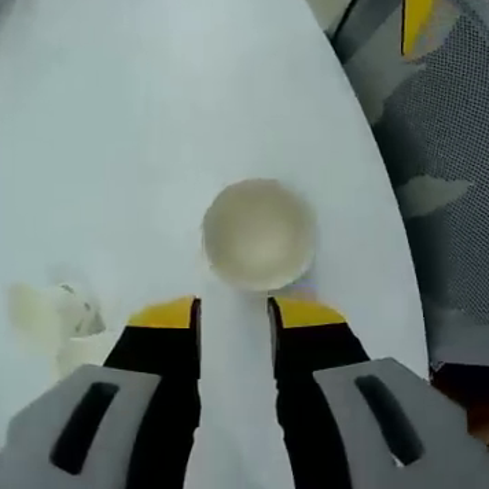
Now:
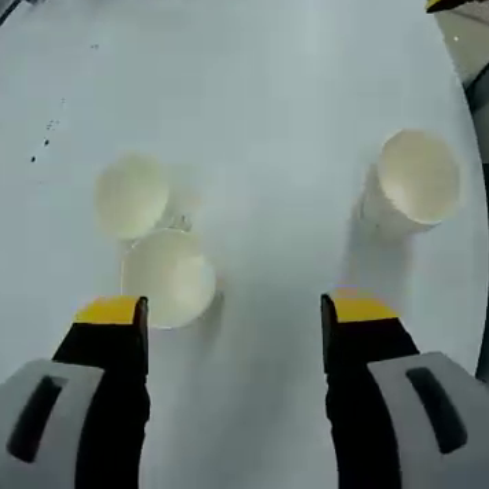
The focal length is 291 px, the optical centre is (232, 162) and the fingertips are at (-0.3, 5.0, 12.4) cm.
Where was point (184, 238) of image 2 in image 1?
[87, 344]
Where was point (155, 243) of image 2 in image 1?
[72, 352]
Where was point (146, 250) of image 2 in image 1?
[69, 359]
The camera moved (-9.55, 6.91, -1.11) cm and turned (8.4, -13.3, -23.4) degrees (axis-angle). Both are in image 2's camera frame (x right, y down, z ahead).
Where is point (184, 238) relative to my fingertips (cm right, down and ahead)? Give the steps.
Match in image 1: (87, 344)
Lens distortion: too large to triangulate
Depth: about 19.9 cm
Right of the camera: about -3.4 cm
Down from the camera: about 5.4 cm
Offset = (right, down, depth) - fingertips = (-3.4, 5.4, 19.9) - (-0.3, 5.0, 12.4) = (-3.1, 0.4, 7.5) cm
If I closed now, would that point be between the fingertips? no
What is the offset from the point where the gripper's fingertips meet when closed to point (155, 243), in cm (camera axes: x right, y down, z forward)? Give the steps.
Match in image 1: (72, 352)
Lens distortion: too large to triangulate
Depth: about 19.9 cm
Right of the camera: about -5.6 cm
Down from the camera: about 5.9 cm
Offset = (right, down, depth) - fingertips = (-5.6, 5.9, 19.9) - (-0.3, 5.0, 12.4) = (-5.3, 0.9, 7.5) cm
If I closed now, would that point be between the fingertips? no
